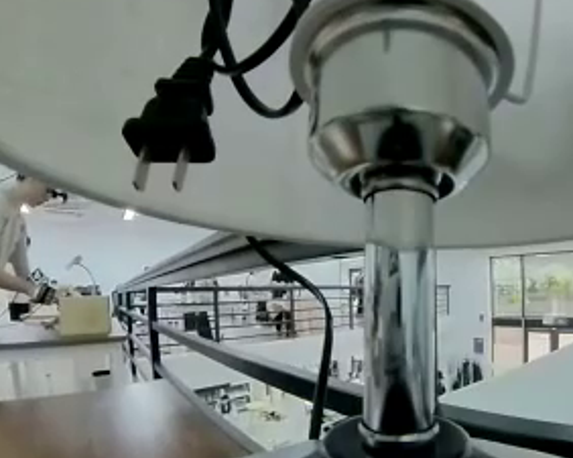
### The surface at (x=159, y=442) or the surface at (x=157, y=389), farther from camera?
The surface at (x=157, y=389)

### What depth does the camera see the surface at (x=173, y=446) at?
13.7 inches

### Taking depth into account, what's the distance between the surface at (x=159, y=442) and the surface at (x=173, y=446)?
1.0 inches

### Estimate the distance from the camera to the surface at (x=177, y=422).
16.9 inches

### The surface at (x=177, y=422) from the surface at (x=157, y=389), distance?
7.0 inches

